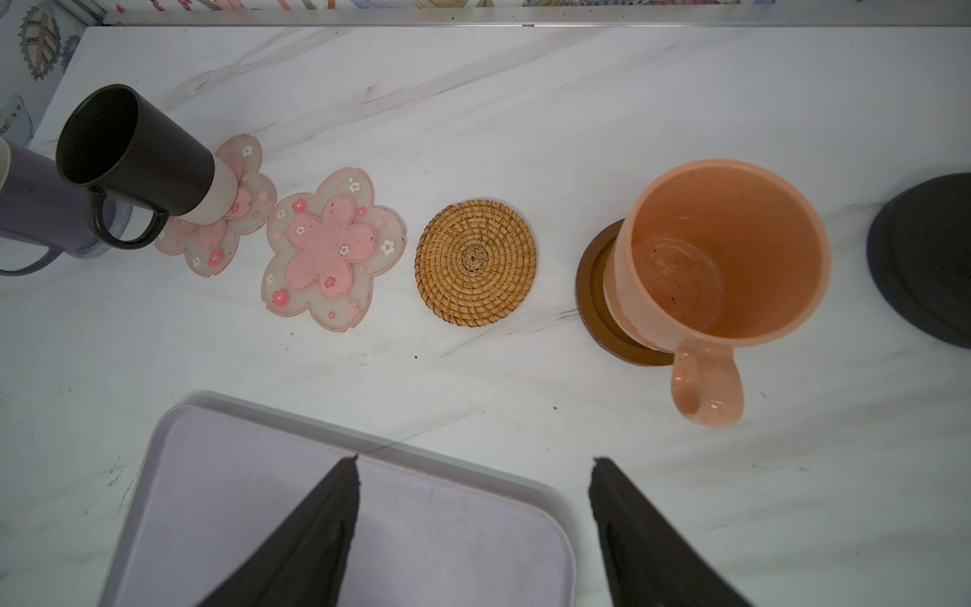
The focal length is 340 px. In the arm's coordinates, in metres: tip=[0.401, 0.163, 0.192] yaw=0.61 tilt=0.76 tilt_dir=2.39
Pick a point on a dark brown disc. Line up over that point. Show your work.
Dark brown disc: at (594, 295)
Spot straight below the gripper: (520, 428)
Gap right in the picture ≈ 0.061 m
Gap up in the picture ≈ 0.092 m
Picture right, in the arm's axes = (cos(yaw), sin(yaw)) = (cos(0.61), sin(0.61)) = (0.820, 0.573)
Picture up, in the arm's axes = (-sin(yaw), cos(yaw)) = (-0.573, 0.820)
Move = gap right × picture right + gap up × picture up = 0.061 × (0.820, 0.573) + 0.092 × (-0.573, 0.820) = (-0.003, 0.110) m
New position = tip + move = (0.401, 0.163) + (-0.003, 0.110) = (0.398, 0.273) m
Distance to move = √((-0.003)² + 0.110²) = 0.110 m
Lined up before moving (within 0.02 m)? 0.110 ≥ 0.02, so no
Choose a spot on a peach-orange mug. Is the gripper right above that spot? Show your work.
Peach-orange mug: at (726, 248)
Spot straight below the gripper: (520, 428)
Gap right in the picture ≈ 0.140 m
Gap up in the picture ≈ 0.110 m
Picture right, in the arm's axes = (cos(yaw), sin(yaw)) = (cos(0.61), sin(0.61)) = (0.820, 0.573)
Picture up, in the arm's axes = (-sin(yaw), cos(yaw)) = (-0.573, 0.820)
Move = gap right × picture right + gap up × picture up = 0.140 × (0.820, 0.573) + 0.110 × (-0.573, 0.820) = (0.052, 0.170) m
New position = tip + move = (0.401, 0.163) + (0.052, 0.170) = (0.453, 0.333) m
Distance to move = √(0.052² + 0.170²) = 0.178 m
Lined up (within 0.02 m)? 0.178 ≥ 0.02, so no
